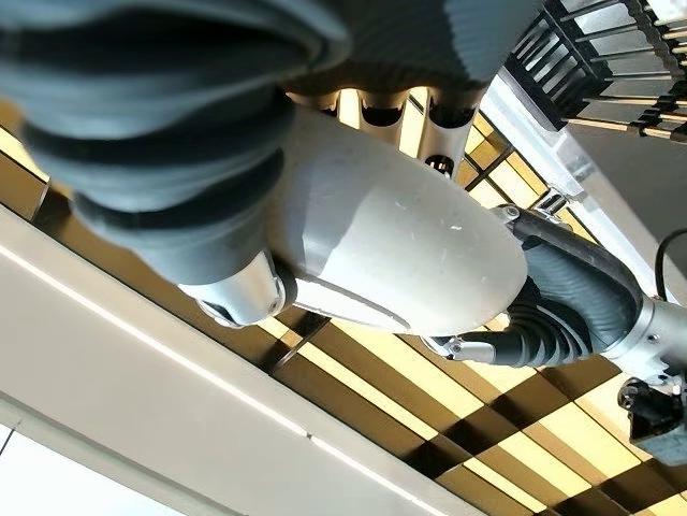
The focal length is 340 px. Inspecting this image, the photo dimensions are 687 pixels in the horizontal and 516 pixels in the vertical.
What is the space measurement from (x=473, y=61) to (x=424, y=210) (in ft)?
0.112

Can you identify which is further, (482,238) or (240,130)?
(482,238)

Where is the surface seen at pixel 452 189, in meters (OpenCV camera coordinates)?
(0.032, -0.022, 0.088)

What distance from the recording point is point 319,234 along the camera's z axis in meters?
0.083

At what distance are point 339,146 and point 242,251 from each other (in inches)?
1.36

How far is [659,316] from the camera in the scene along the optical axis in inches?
7.61

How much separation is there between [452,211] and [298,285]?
4.6 centimetres

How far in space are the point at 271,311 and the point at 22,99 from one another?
6.6 cm

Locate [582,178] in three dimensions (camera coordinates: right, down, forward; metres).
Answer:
(0.425, -0.159, 0.569)

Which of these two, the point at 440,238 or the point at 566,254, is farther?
the point at 566,254

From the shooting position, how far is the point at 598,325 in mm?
204

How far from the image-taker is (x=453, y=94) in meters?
0.093

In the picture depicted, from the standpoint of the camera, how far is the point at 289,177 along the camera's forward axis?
0.262 ft

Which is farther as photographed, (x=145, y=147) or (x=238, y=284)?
(x=238, y=284)

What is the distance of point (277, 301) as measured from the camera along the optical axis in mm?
95

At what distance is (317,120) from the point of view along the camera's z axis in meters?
0.082

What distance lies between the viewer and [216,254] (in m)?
0.066

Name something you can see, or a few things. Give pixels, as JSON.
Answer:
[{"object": "plate", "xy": [397, 248]}]
